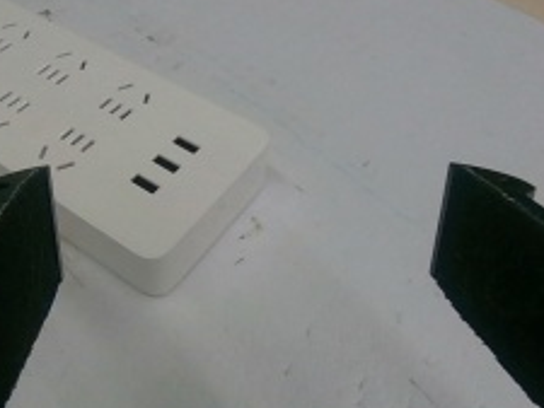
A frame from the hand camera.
How far off is the strip @ x=56, y=119 from whoever took this picture? I need it in meters.
0.232 m

How far off is point x=448, y=266 from whoever took this picture? I need it in meters.
0.115 m

How far off is point x=458, y=189 from whoever took this picture? I need it in meters.
0.109 m

How far off is point x=525, y=319 from whoever took this picture? I need it in meters.
0.091 m

How far off is point x=463, y=18 from whoever took this picture? I need it in meters.
0.368 m

